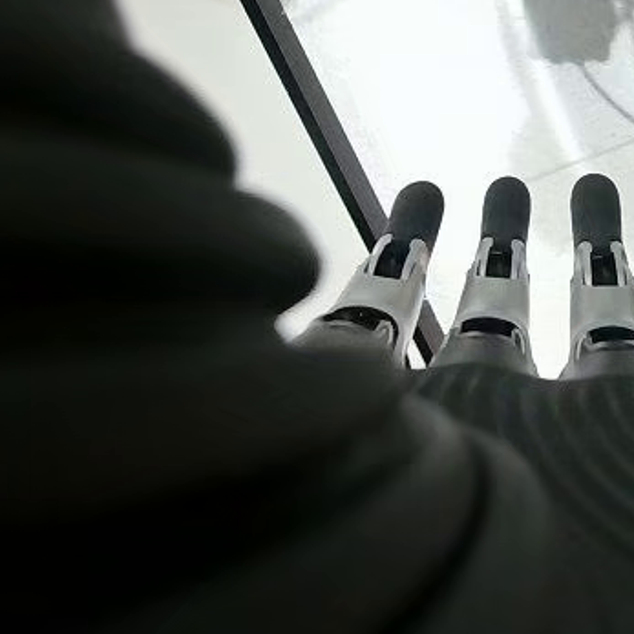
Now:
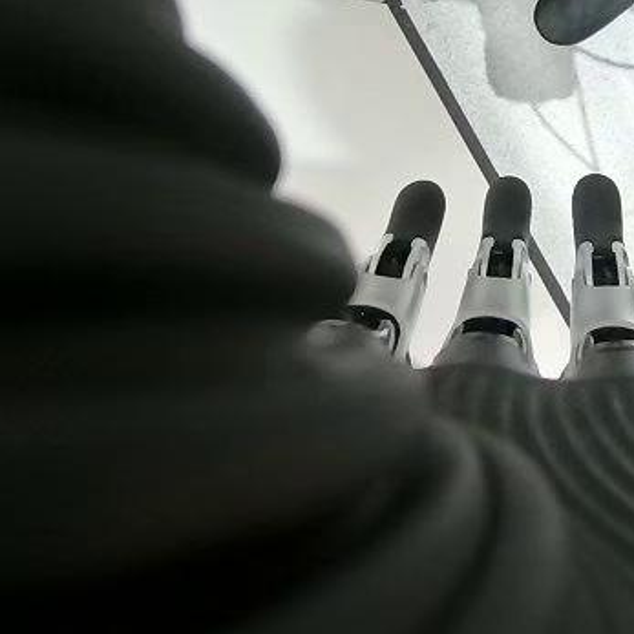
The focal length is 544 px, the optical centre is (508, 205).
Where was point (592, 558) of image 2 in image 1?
on the gripper
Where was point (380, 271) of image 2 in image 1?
on the gripper
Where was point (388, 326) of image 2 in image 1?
on the gripper
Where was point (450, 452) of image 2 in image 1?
on the gripper
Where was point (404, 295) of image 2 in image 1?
on the gripper
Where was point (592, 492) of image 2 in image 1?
on the gripper
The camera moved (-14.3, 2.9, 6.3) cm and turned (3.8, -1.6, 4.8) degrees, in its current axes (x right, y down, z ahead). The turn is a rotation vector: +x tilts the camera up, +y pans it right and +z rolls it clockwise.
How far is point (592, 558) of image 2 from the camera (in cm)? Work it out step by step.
In image 1: it moves with the camera, so can't triangulate
Depth ≈ 5.1 cm
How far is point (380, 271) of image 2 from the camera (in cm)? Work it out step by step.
In image 1: it moves with the camera, so can't triangulate
Depth ≈ 10.6 cm
